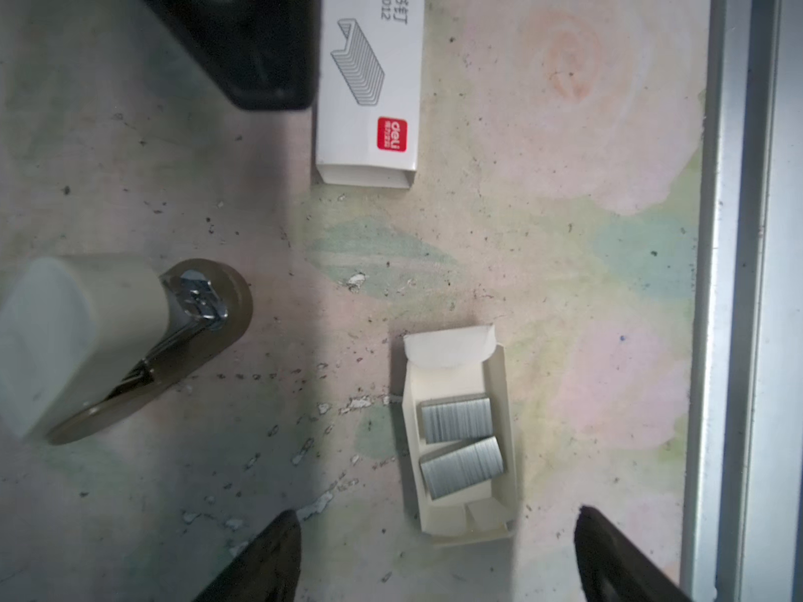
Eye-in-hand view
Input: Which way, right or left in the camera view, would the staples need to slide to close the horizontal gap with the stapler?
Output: left
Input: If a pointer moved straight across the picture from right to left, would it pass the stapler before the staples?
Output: no
